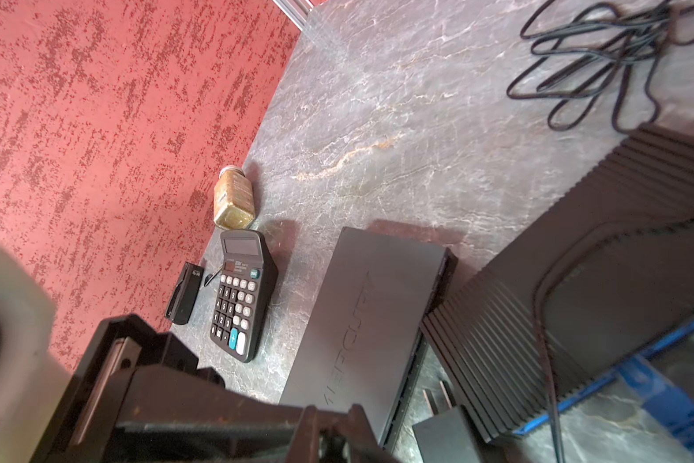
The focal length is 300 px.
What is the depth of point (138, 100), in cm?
52.2
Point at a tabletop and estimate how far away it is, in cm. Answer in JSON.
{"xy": [391, 111], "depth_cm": 31.0}
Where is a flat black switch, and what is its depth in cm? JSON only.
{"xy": [363, 317], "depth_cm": 22.1}
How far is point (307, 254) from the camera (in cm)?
33.9
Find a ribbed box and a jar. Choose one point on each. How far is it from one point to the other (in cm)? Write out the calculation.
Ribbed box: at (597, 294), depth: about 12.7 cm
Jar: at (234, 198), depth: about 44.4 cm
Gap across the image: about 27.0 cm
Depth gap = 44.4 - 12.7 = 31.7 cm
Total distance = sqrt(gap across the image^2 + depth gap^2) = sqrt(27.0^2 + 31.7^2) = 41.6 cm
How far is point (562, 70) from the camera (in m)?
0.192
